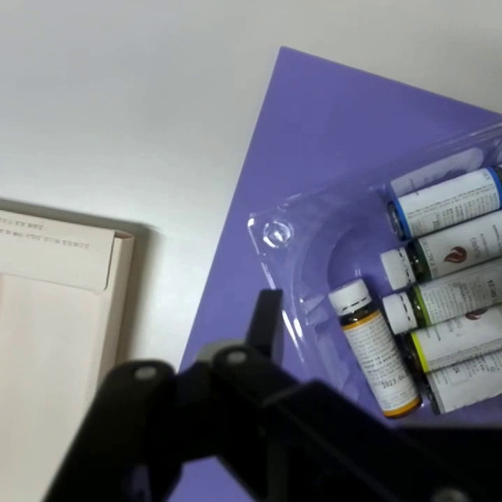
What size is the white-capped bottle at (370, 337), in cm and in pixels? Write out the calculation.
True size: about 7.8 cm
Opposite edges: (344, 284), (407, 413)
Size in pixels = sqrt((407 - 344)^2 + (413 - 284)^2) = 144 px
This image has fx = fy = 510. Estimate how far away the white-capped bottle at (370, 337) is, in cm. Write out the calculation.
Depth = focal length * true size / size in pixels = 510 * 7.8 / 144 = 27.6 cm
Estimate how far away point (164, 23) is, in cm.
30.5
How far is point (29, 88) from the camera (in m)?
0.312
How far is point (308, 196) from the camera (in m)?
0.304
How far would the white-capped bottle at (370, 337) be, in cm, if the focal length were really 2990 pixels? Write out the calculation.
Depth = focal length * true size / size in pixels = 2990 * 7.8 / 144 = 162.0 cm
